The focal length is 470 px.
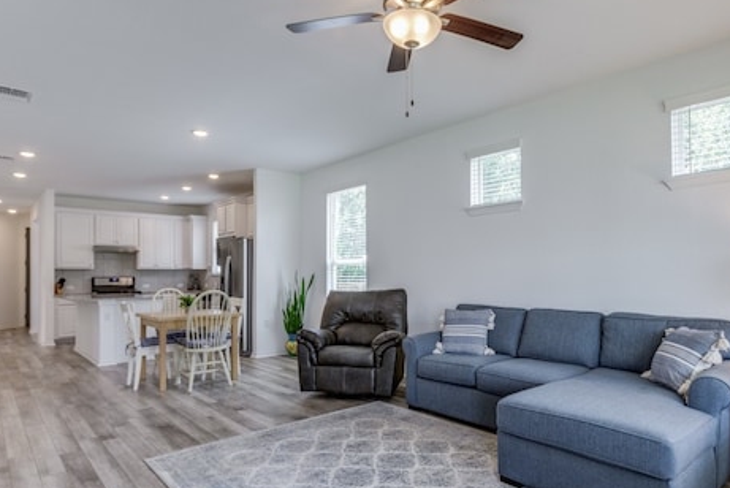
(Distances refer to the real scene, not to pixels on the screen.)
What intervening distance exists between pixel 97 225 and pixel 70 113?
491 centimetres

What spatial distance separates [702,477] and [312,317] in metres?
5.09

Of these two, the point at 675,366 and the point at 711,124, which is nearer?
the point at 675,366

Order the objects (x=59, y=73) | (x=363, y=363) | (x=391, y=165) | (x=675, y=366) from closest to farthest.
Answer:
(x=675, y=366), (x=59, y=73), (x=363, y=363), (x=391, y=165)

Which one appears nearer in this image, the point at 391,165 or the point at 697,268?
the point at 697,268

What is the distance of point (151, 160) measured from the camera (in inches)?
244

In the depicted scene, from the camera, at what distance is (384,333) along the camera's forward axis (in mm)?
4442

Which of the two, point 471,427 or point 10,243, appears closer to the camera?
point 471,427

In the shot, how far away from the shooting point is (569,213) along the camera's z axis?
12.3ft

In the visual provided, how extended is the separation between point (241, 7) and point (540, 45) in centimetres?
188

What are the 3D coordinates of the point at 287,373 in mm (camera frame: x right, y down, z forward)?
(-902, 1535, 5517)

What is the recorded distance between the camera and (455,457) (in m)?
2.90

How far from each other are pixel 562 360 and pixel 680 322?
0.82 meters

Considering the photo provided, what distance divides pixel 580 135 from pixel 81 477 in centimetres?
420

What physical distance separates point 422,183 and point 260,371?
2954mm

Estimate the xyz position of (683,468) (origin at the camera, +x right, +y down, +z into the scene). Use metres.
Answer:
(1.42, 1.00, 1.94)

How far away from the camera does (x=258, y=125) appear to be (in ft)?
15.6

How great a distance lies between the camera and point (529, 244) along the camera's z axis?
4.01m

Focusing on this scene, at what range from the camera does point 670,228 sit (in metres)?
3.16

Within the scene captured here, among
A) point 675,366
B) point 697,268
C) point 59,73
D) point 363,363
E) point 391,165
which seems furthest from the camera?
point 391,165

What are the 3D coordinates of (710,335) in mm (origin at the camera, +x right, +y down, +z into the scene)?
(2042, 539, 2595)

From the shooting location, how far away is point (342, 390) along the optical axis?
4300 mm

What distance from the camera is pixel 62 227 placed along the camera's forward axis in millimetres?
8447
